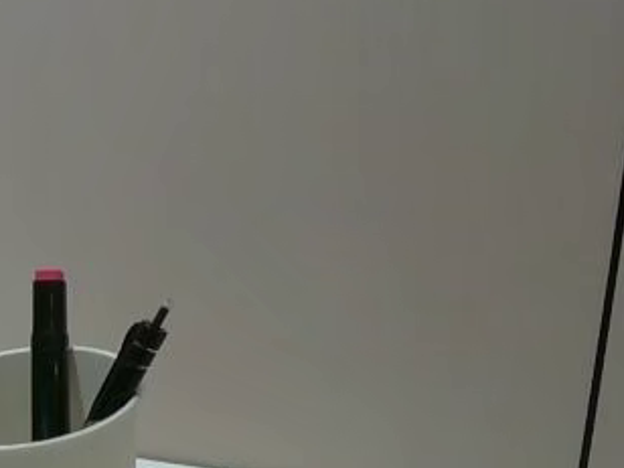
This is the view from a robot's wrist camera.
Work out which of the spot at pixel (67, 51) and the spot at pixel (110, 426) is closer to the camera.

spot at pixel (110, 426)

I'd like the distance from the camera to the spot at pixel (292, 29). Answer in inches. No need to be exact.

16

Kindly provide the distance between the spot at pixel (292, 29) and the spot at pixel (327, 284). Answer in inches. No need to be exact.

5

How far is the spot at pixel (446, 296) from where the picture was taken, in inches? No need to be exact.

16

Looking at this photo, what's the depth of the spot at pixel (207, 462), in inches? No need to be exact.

19

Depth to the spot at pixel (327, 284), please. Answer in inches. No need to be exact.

17

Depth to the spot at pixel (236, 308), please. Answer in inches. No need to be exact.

18

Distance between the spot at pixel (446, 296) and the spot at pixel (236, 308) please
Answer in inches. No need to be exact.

5

